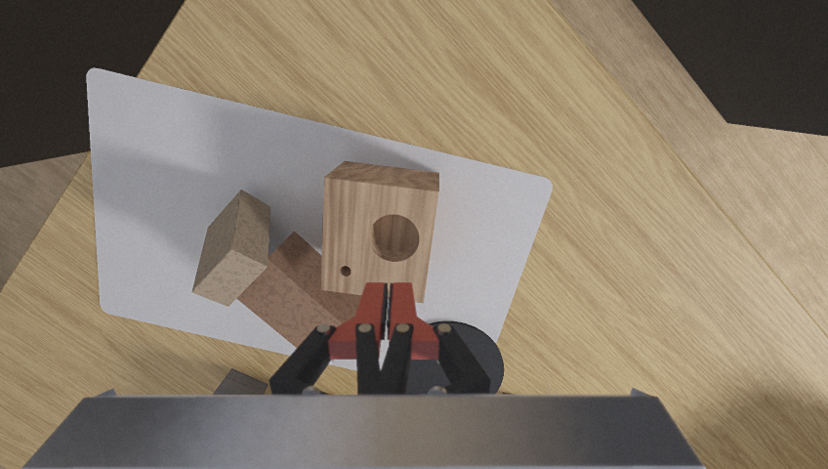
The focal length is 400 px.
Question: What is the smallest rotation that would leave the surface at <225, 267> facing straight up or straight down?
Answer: Around 25 deg.

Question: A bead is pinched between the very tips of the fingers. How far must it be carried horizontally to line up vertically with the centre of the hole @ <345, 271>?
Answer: Around 5 cm.

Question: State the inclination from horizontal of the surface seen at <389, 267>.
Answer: Around 1 deg.

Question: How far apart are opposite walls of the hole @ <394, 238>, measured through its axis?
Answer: Around 3 cm.

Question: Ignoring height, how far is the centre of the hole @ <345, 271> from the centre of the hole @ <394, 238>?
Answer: Around 4 cm.

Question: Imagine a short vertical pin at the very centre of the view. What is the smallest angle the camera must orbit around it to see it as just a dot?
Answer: Around 21 deg.

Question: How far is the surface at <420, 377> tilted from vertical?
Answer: Around 90 deg.

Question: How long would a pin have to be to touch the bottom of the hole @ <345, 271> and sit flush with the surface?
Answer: Around 1 cm.

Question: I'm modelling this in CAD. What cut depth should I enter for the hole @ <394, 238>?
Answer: Around 2 cm.

